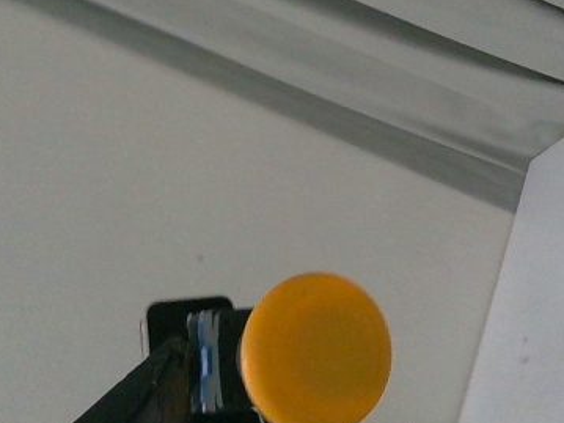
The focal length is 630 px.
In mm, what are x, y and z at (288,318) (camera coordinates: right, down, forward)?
(2, 25, 146)

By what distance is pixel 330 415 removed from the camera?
141mm

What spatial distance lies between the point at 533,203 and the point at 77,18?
69.9 centimetres

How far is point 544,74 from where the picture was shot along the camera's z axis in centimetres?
69.1

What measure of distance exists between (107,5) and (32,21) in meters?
0.123

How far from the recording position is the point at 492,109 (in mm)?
800

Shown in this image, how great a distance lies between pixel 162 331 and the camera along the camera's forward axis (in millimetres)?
294

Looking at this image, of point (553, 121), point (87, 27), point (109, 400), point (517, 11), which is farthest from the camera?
point (87, 27)

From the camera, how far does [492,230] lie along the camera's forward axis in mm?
919

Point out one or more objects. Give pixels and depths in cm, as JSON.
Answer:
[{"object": "cap", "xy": [314, 351], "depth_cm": 14.5}]

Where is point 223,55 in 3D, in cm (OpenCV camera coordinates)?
(-8.1, -22.4, 91.5)

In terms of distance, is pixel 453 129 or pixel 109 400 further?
pixel 453 129

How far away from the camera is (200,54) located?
0.929m

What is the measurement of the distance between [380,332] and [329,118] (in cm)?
79.7

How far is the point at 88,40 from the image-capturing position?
918 millimetres

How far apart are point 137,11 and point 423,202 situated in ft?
1.569

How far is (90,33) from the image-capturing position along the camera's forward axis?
0.920m

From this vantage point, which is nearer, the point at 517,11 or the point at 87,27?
the point at 517,11
